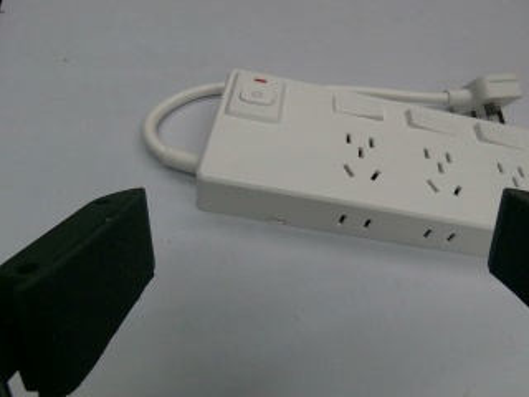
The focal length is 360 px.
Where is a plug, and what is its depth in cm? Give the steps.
Pixel: (478, 101)
Endpoints: (450, 99), (514, 99)
Apparent size = 514 - 450 = 64 px
Real size ≈ 4.5 cm
Depth = focal length · real size / apparent size = 360 · 4.5 / 64 = 25.3 cm
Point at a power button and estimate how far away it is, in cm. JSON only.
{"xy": [257, 95], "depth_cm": 19.5}
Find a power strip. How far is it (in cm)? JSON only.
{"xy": [334, 161], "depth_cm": 18.0}
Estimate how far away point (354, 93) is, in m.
0.216
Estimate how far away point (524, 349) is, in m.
0.166
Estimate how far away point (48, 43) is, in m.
0.230
